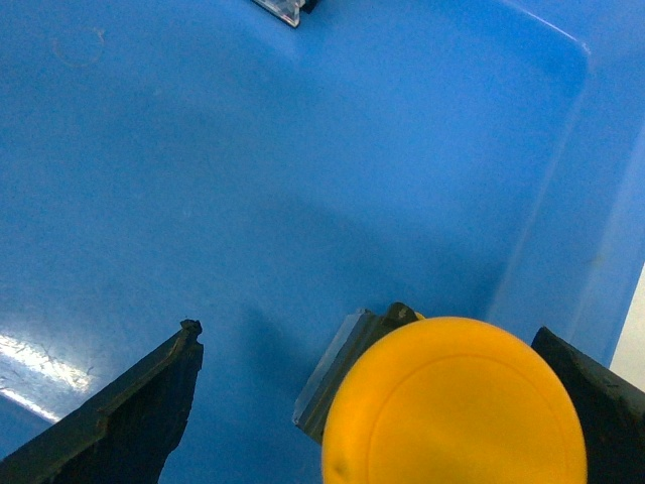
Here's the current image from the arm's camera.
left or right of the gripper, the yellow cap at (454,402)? right
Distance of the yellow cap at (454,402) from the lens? roughly 0.064 metres
